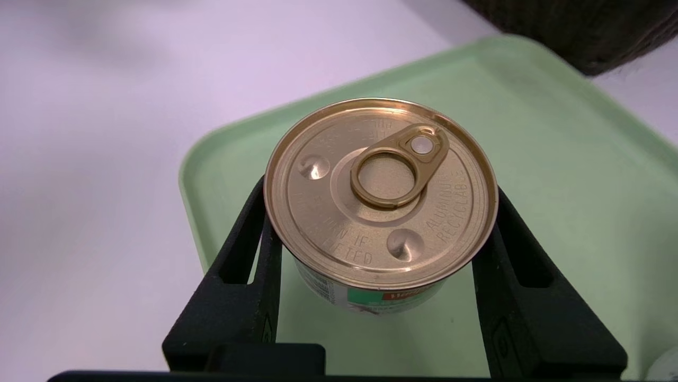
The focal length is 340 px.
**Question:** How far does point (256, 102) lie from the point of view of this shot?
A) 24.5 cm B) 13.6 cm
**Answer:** A)

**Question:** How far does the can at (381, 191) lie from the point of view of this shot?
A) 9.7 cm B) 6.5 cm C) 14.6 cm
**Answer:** A)

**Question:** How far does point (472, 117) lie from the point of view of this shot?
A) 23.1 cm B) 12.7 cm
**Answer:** A)

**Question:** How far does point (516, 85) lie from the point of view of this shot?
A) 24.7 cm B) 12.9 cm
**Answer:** A)

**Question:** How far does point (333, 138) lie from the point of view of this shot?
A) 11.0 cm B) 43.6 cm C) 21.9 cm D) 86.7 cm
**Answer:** A)

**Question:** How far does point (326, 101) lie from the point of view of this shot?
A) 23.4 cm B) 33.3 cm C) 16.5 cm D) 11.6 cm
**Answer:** A)

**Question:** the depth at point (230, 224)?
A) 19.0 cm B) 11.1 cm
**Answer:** A)

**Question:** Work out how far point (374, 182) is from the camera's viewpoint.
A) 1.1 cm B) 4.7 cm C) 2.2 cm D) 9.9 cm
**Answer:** D)

